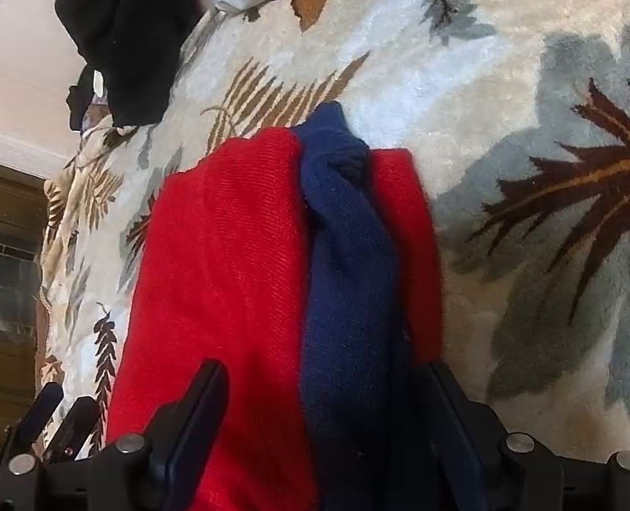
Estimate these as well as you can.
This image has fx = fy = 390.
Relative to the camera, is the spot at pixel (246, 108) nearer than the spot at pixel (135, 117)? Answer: Yes
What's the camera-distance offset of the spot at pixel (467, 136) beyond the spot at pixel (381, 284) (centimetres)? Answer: 2.8 cm
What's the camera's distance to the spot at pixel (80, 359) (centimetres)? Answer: 41.9 cm
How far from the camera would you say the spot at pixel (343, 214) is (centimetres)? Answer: 12.6 cm
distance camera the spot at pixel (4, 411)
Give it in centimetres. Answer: 83.5 cm
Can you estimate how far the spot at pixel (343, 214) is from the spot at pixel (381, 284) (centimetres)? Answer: 2.6 cm
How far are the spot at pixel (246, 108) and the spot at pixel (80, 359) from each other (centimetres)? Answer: 36.8 cm
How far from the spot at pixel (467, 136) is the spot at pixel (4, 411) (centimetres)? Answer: 131.5 cm
